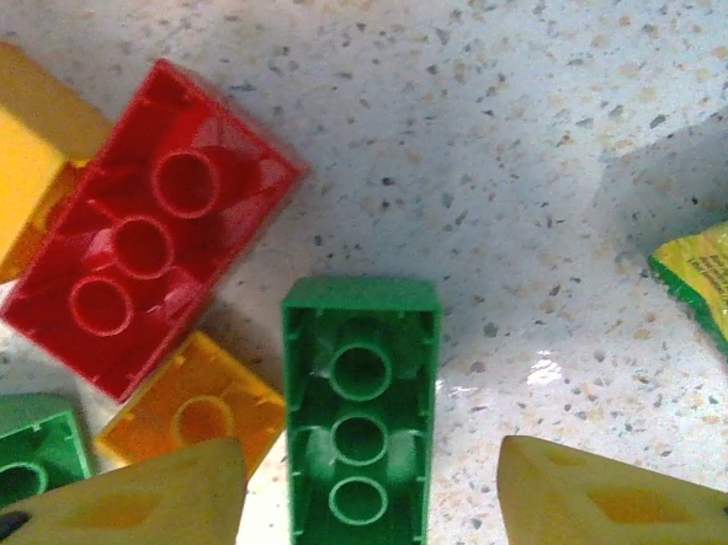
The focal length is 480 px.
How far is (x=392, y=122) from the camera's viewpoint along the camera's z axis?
10.8 cm

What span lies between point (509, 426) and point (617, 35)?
3.70 inches

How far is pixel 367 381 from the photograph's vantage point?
10.5cm

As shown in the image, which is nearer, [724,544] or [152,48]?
[724,544]

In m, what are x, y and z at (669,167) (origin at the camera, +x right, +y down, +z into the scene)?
(0.068, -0.023, 0.107)

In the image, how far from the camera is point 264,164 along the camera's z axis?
0.110 meters

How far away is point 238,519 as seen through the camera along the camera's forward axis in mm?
87

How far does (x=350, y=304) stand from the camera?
9.6 centimetres

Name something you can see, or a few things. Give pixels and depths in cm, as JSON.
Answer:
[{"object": "orange brick", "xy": [190, 413], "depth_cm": 11.5}, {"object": "red brick", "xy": [147, 229], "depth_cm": 9.9}, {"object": "upside-down green brick", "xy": [360, 433], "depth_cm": 11.1}]

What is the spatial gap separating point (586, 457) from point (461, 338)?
4.5 cm

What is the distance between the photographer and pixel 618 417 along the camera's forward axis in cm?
12.2

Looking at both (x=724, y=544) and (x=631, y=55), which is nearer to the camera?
(x=724, y=544)

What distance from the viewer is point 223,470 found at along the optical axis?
80 mm

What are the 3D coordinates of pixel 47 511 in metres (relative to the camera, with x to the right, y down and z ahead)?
(-0.042, 0.032, 0.063)

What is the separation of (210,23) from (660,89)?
0.098m

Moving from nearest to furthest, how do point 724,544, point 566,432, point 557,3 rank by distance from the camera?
point 724,544 → point 557,3 → point 566,432

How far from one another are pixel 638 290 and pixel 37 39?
0.488 feet

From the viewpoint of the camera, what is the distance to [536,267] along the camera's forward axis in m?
0.114
